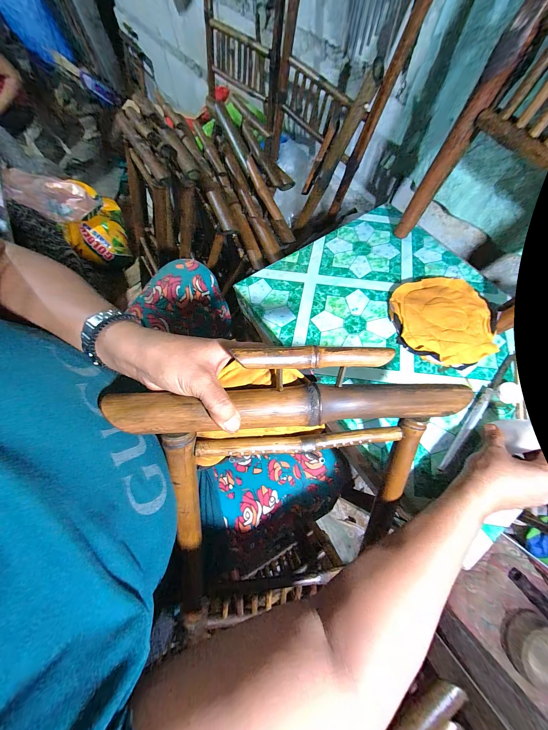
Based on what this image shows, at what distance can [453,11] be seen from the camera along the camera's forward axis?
1.201 feet

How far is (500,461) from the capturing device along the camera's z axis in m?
0.282

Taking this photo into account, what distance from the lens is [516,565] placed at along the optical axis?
1.777 ft

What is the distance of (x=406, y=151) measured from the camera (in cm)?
51.3

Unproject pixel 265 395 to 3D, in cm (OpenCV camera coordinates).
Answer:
(-0.9, 2.9, 22.9)

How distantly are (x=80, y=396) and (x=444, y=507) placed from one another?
1.278ft

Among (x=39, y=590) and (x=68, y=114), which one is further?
(x=68, y=114)

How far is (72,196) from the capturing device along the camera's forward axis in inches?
39.34

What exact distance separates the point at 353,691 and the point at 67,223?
1.587 metres

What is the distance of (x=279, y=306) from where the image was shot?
43.7cm

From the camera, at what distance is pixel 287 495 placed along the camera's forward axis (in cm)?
39.2

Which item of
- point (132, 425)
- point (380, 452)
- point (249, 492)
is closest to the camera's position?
point (132, 425)

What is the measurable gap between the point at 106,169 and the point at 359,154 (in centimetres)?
199.6

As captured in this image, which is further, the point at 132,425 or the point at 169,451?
the point at 169,451

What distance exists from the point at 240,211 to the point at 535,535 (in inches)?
37.22

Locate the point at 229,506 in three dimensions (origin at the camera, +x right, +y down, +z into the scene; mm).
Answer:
(-70, 221, 369)

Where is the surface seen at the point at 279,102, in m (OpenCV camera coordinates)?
(0.013, -0.686, 0.618)

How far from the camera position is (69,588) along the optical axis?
0.131m

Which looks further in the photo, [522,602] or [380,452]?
[522,602]

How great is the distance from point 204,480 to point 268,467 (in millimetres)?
107

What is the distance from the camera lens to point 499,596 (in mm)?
526

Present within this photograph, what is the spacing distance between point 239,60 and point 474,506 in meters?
1.086

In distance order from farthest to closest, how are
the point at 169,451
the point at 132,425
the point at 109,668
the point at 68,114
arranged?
the point at 68,114 → the point at 169,451 → the point at 132,425 → the point at 109,668
